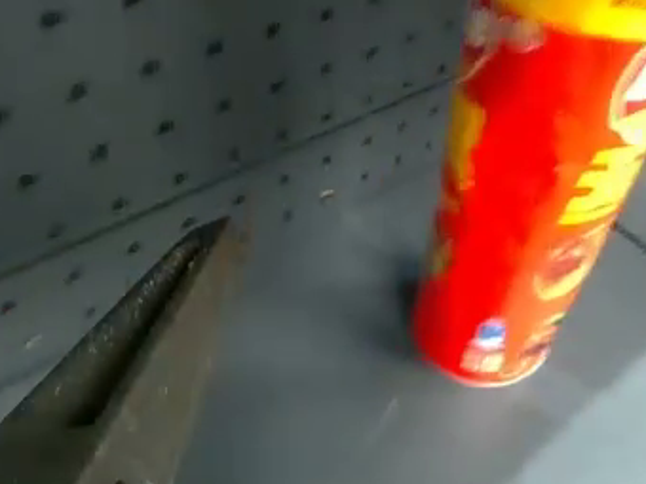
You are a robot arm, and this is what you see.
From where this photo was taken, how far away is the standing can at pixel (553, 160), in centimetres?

17.7

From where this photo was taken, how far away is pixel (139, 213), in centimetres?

26.5

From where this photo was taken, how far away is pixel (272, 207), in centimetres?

30.8

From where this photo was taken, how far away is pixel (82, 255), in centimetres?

26.2

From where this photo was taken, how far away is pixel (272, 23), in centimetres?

24.9

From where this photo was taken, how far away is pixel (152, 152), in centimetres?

25.2

